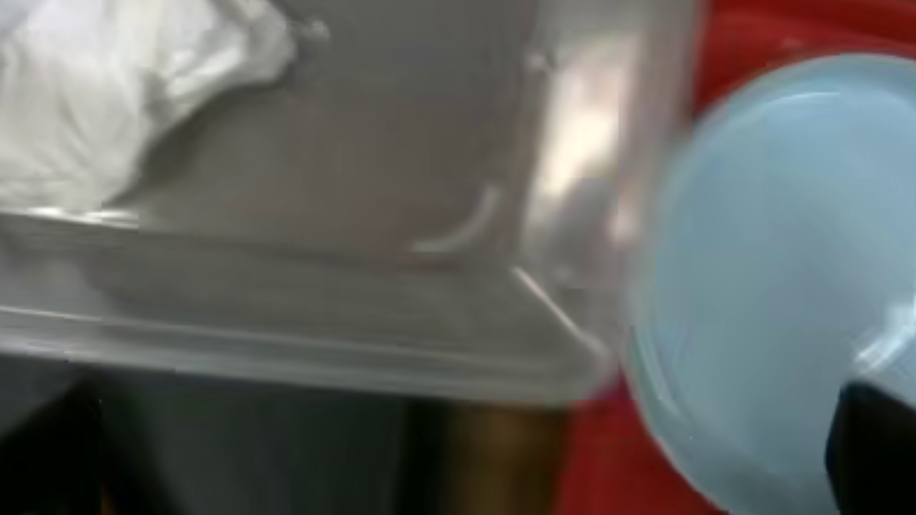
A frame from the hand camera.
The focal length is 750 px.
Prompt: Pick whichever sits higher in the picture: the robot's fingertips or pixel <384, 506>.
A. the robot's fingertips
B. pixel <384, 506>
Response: A

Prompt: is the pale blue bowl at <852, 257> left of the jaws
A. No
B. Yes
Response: A

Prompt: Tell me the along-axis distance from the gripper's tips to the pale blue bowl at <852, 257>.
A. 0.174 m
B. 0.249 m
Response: A

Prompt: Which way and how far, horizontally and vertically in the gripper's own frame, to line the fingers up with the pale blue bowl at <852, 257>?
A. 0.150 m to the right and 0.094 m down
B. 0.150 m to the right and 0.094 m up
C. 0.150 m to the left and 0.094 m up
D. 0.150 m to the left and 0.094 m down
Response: A

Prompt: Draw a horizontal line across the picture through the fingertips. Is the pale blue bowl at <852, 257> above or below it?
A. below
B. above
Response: B

